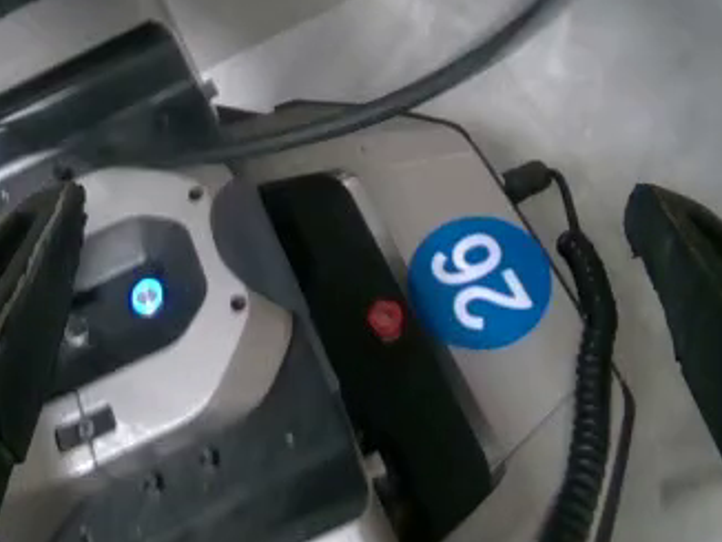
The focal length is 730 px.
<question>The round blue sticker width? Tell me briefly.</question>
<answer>Something like 0.096 metres.</answer>
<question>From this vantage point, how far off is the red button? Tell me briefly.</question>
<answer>About 0.503 metres from the camera.</answer>
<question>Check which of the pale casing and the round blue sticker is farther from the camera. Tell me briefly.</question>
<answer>That would be the round blue sticker.</answer>
